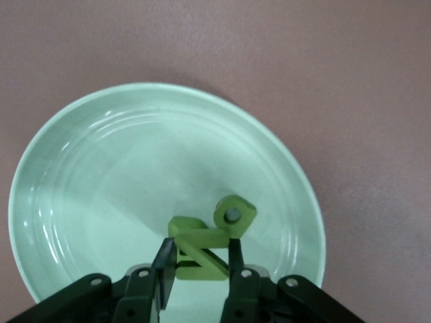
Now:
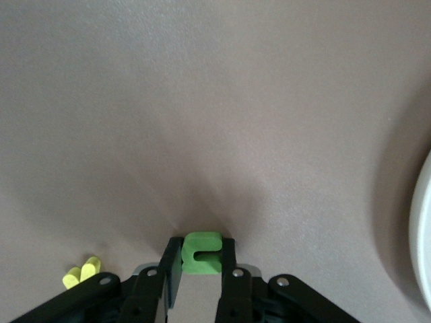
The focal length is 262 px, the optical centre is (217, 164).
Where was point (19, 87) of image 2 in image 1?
out of view
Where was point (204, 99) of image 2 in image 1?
out of view
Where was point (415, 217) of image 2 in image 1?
out of view
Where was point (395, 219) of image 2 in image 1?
out of view
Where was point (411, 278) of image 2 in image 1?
out of view
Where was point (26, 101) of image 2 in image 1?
out of view
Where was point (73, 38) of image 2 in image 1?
out of view
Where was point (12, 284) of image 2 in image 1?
out of view
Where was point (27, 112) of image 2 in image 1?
out of view
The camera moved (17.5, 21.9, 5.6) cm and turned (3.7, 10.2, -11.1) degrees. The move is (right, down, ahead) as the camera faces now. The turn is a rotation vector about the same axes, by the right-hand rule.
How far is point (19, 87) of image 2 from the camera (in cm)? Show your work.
In image 1: out of view, so can't triangulate
Depth by eye: about 14.1 cm
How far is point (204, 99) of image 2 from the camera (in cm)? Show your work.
In image 1: out of view, so can't triangulate
Depth by eye: about 14.5 cm
